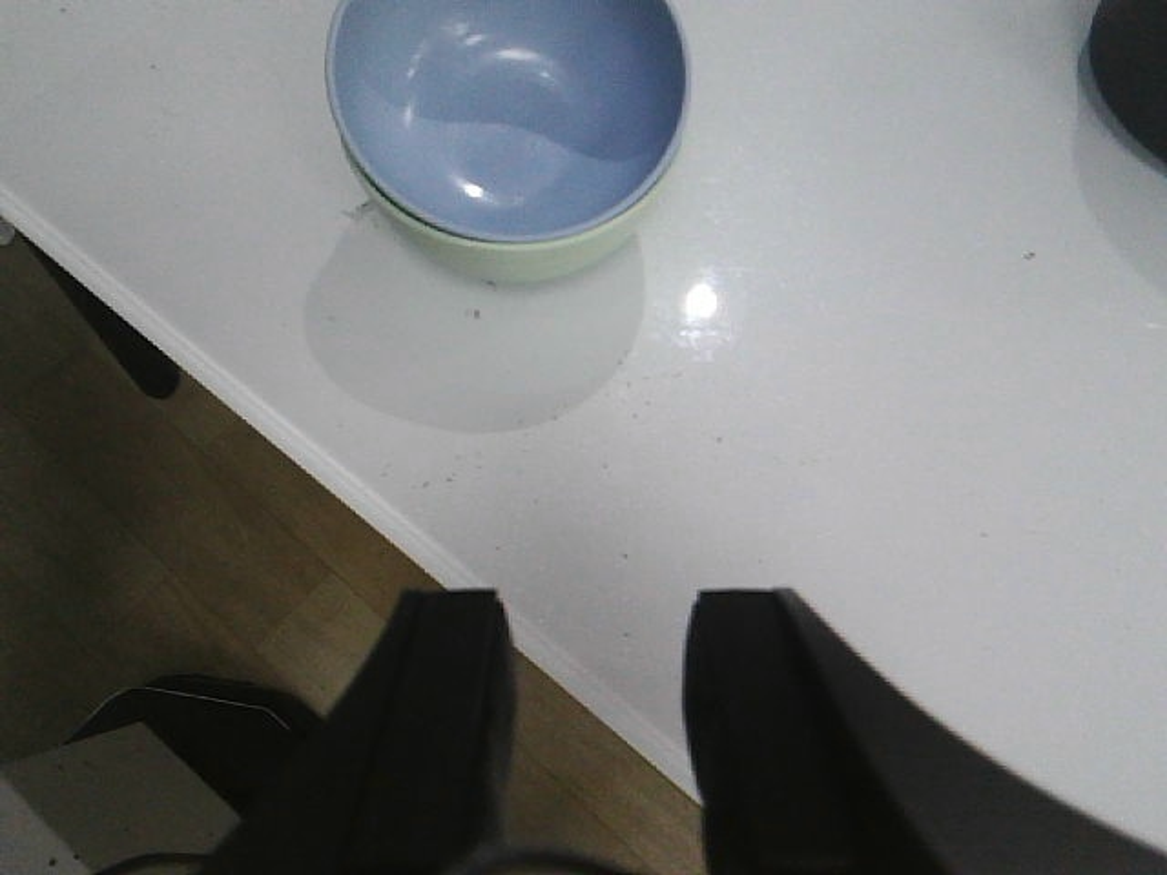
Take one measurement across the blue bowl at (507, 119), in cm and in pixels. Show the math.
Actual span ≈ 12.8 cm
Edges: (336, 121), (681, 121)
Span in the image = 681 − 336 = 345 px
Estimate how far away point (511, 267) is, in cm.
34.0
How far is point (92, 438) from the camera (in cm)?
120.8
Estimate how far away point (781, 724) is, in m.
0.088
